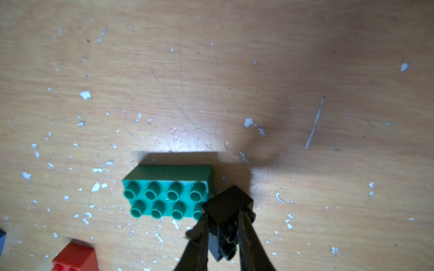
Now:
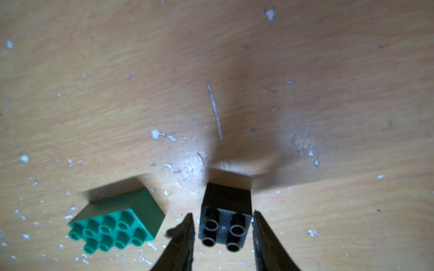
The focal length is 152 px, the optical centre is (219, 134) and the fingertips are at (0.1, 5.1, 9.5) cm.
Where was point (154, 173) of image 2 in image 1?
[224, 157]
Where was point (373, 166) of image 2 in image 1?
[411, 209]
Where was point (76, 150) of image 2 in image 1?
[154, 107]
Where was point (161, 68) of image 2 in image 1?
[291, 69]
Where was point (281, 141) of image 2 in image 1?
[354, 167]
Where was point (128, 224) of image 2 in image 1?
[201, 195]
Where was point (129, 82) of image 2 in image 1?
[253, 68]
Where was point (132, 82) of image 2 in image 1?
[255, 69]
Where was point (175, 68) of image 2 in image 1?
[303, 75]
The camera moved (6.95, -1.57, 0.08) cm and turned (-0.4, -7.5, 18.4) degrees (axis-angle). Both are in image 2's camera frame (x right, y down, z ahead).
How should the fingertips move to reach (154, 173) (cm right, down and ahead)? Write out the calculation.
Match in image 1: (224, 157)
Lens distortion: small
Corrected for the turn = (224, 157) rotated by (0.4, 7.5, -18.4) degrees = (251, 150)
Disparity in x = 251 - 154 = 97 px
Pixels from centre = 251 - 219 = 32 px
Depth = (focal length * move right - pixels from centre * move ahead) / disparity = (152 * 6.95 - 32 * 0.08) / 97 = (1056.4 - 2.56) / 97 = 1053.84 / 97 = 10.9 cm
Right of the camera ≈ -4.6 cm
Down from the camera ≈ 2.6 cm
From the fingertips = (right, down, depth) - fingertips = (-4.6, 2.6, 10.9) - (0.1, 5.1, 9.5) = (-4.7, -2.5, 1.4) cm
Between the fingers? no
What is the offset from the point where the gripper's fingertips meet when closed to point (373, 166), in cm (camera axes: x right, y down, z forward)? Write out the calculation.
Match in image 1: (411, 209)
Lens distortion: small
Corrected for the turn = (411, 209) rotated by (0.4, 7.5, -18.4) degrees = (491, 142)
Disparity in x = 491 - 373 = 118 px
Pixels from centre = 491 - 219 = 272 px
Depth = (focal length * move right - pixels from centre * move ahead) / disparity = (152 * 6.95 - 272 * 0.08) / 118 = (1056.4 - 21.76) / 118 = 1034.64 / 118 = 8.8 cm
Right of the camera = (x - centre x) * depth / focal length = (373 - 219) * 8.8 / 152 = 8.9 cm
Down from the camera = (y - centre y) * depth / focal length = (166 - 134) * 8.8 / 152 = 1.9 cm
From the fingertips = (right, down, depth) - fingertips = (8.9, 1.9, 8.8) - (0.1, 5.1, 9.5) = (8.8, -3.2, -0.7) cm
Between the fingers? no
